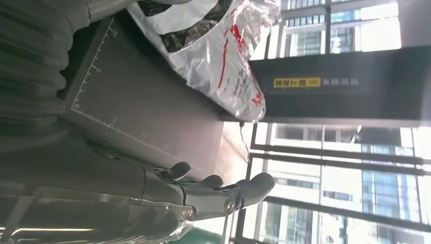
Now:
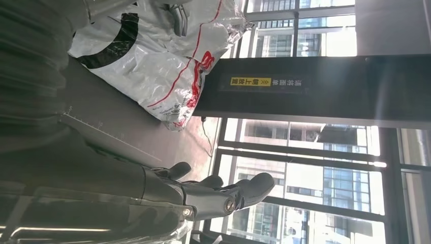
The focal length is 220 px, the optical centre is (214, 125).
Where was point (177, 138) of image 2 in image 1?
[216, 145]
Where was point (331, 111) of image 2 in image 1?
[398, 113]
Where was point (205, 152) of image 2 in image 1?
[242, 158]
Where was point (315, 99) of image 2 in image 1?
[377, 99]
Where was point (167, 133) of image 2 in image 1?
[207, 141]
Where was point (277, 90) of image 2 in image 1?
[329, 91]
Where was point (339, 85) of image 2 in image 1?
[406, 82]
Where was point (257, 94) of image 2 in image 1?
[305, 96]
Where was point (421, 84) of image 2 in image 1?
out of view
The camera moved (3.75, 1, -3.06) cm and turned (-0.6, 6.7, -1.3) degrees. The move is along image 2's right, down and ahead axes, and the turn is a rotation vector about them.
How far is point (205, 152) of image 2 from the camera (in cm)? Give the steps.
Same point in image 1: (242, 158)
Lens distortion: small
Without the rotation = (242, 158) rotated by (0.6, -6.7, 1.3) degrees = (215, 156)
Shift in x = 215 - 205 = 10 px
Pixels from centre = 215 - 214 = 1 px
Depth = (focal length * move right - pixels from centre * move ahead) / shift = (220 * 3.75 - 1 * (-3.06)) / 10 = (825 - (-3.06)) / 10 = 828.06 / 10 = 82.8 cm
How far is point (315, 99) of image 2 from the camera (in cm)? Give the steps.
Same point in image 1: (377, 99)
Lens distortion: small
Without the rotation = (377, 99) rotated by (0.6, -6.7, 1.3) degrees = (341, 102)
Shift in x = 341 - 315 = 26 px
Pixels from centre = 341 - 214 = 127 px
Depth = (focal length * move right - pixels from centre * move ahead) / shift = (220 * 3.75 - 127 * (-3.06)) / 26 = (825 - (-388.62)) / 26 = 1213.62 / 26 = 46.7 cm
